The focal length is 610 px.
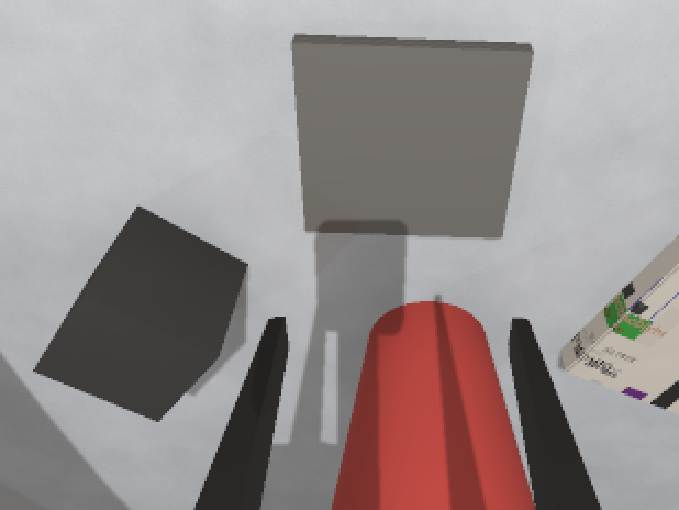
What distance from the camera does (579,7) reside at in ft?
0.62

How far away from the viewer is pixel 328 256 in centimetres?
27.3

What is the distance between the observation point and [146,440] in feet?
1.24

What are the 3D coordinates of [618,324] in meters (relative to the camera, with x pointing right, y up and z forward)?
(0.125, -0.031, 0.267)

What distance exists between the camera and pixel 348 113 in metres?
0.22

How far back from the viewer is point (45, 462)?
40.2 centimetres

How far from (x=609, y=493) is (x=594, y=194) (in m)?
0.23

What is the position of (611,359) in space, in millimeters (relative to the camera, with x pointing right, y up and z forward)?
(128, -49, 282)

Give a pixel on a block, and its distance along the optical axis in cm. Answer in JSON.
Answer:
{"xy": [146, 317], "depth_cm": 23.3}

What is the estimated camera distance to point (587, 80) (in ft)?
0.68

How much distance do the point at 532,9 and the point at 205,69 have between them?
0.12 m

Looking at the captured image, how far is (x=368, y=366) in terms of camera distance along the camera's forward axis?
275 mm

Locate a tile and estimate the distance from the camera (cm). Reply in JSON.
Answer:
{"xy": [407, 132], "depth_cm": 21.9}

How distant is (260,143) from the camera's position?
0.24 metres

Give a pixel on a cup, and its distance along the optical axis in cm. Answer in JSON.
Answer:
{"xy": [431, 482], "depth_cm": 20.9}
